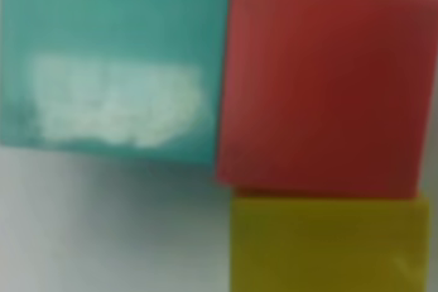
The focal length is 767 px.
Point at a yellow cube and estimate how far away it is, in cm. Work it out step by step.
Pixel: (327, 290)
Edge pixels: (230, 289), (425, 289)
Apparent span = 425 − 230 = 195 px
Real span ≈ 4.0 cm
Distance = focal length × real span ÷ apparent span = 767 × 4.0 ÷ 195 = 15.7 cm
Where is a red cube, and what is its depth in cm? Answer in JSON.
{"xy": [332, 86], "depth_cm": 14.7}
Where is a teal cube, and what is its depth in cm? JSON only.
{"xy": [108, 42], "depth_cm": 14.3}
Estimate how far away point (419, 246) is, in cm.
15.6
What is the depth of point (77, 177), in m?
0.185
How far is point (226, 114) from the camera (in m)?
0.146
